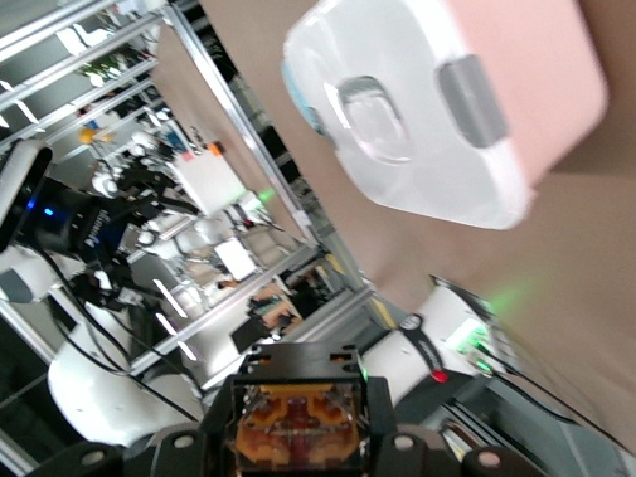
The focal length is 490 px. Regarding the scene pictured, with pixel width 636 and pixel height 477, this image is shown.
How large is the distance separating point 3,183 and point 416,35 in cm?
37.5

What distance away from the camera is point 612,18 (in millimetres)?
366

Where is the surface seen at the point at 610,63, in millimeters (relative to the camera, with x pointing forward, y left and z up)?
(392, -246, 147)

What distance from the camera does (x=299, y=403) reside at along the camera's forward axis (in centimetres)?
13.2

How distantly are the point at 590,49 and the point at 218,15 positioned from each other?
1.139 meters

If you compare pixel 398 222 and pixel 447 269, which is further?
pixel 398 222

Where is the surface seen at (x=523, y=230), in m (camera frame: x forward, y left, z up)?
(0.664, -0.286, 0.011)

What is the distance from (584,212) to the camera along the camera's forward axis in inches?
20.92

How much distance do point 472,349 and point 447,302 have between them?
110mm

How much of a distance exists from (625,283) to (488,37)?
0.368 meters

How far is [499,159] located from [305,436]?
283mm

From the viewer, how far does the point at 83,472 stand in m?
0.107

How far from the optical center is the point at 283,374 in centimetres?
13.7

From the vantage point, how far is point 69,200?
17.75 inches

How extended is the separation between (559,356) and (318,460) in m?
0.803

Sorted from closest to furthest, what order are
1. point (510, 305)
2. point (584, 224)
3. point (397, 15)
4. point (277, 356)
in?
1. point (277, 356)
2. point (397, 15)
3. point (584, 224)
4. point (510, 305)

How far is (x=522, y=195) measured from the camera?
14.44 inches

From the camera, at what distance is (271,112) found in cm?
145.8

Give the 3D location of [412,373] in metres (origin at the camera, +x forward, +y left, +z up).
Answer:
(0.988, -0.193, -0.274)

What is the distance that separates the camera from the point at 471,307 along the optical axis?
0.999m

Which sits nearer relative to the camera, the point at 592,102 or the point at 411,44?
the point at 411,44

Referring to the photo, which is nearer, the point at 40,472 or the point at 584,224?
the point at 40,472

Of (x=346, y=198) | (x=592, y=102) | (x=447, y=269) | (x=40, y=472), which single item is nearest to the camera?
(x=40, y=472)
